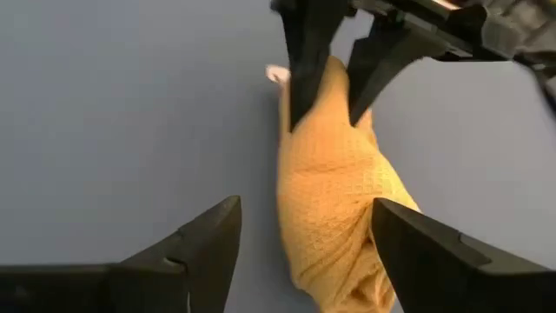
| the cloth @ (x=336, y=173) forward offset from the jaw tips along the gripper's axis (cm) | 2 |
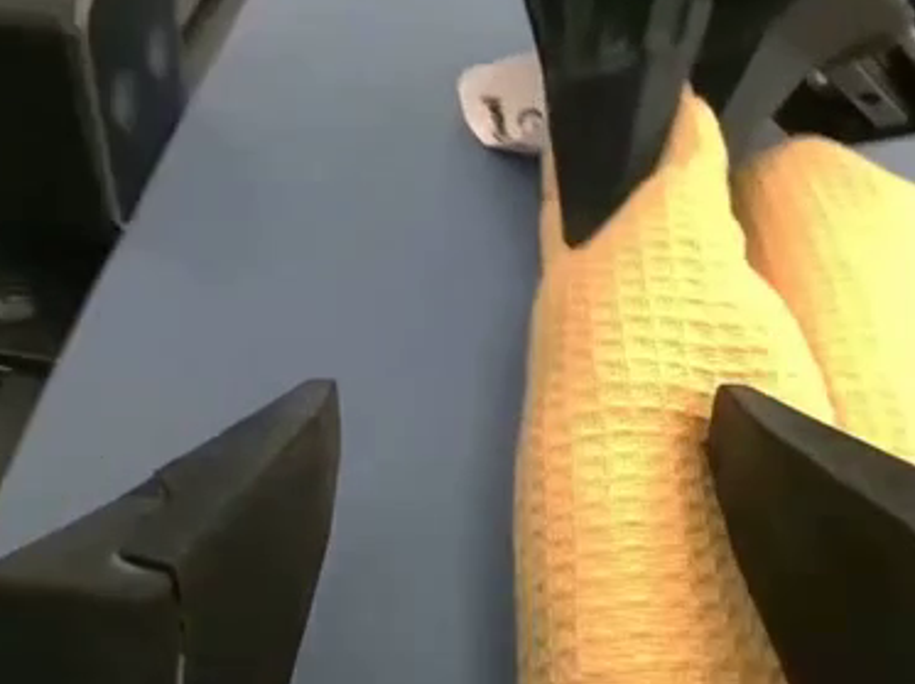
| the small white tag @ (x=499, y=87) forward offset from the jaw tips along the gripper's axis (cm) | 11 |
